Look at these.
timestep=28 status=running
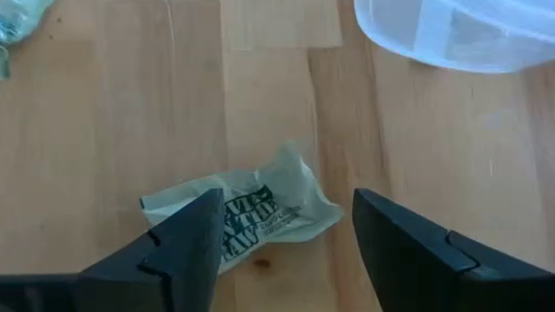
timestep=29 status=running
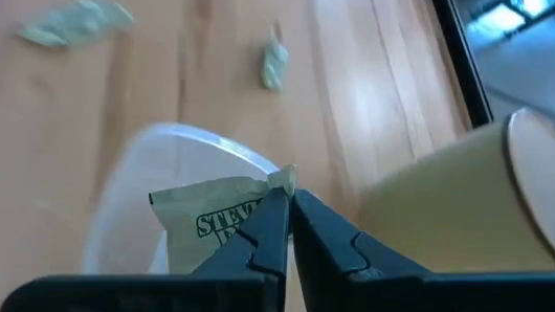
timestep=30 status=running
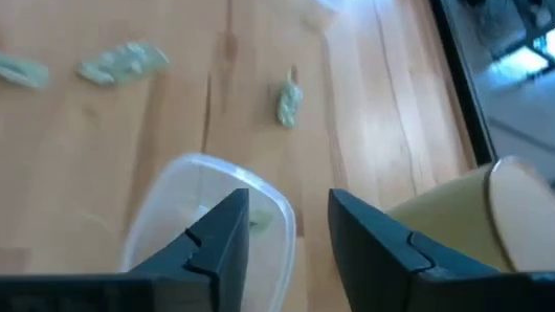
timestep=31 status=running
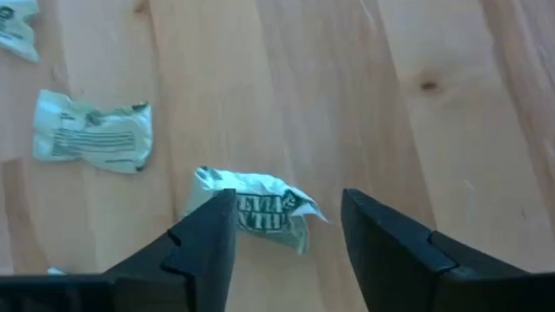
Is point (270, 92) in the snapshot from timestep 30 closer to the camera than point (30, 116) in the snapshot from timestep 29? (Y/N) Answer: N.
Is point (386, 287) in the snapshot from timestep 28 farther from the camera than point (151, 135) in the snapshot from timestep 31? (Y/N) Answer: N.
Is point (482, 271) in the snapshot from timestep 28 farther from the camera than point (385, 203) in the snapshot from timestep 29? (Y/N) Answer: N.
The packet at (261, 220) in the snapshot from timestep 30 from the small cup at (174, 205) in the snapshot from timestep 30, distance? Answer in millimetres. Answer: 57
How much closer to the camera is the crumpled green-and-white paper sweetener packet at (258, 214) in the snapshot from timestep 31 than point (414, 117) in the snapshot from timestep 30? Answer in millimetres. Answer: 287
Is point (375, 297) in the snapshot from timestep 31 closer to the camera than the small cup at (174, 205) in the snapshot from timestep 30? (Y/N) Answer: Y.
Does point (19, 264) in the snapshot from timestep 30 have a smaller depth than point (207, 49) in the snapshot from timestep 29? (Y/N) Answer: Y.
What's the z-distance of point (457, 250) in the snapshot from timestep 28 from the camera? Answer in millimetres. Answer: 71
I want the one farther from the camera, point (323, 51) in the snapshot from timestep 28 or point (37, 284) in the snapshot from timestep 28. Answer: point (323, 51) in the snapshot from timestep 28
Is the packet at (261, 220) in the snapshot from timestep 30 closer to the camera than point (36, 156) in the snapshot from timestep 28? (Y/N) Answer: N.
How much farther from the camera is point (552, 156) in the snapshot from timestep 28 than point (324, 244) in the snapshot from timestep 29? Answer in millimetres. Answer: 55
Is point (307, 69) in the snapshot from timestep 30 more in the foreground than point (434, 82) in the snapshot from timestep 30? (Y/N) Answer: Y.
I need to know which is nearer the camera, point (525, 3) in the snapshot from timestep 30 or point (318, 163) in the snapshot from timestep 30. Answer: point (318, 163) in the snapshot from timestep 30
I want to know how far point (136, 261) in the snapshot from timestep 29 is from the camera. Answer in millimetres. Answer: 172
